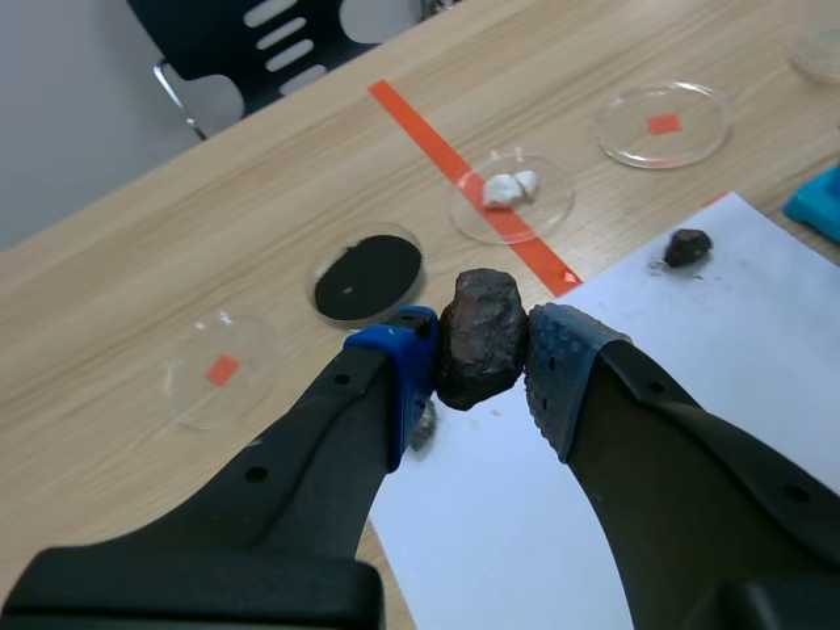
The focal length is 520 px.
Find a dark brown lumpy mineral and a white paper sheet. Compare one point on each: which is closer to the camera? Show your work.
Dark brown lumpy mineral: pixel (486, 320), depth ≈ 13.5 cm
White paper sheet: pixel (488, 528), depth ≈ 26.1 cm
Compare the depths: 13.5 < 26.1
Closer: dark brown lumpy mineral
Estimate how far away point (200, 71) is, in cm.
97.6
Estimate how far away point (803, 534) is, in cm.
6.3
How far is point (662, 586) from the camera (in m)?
0.091
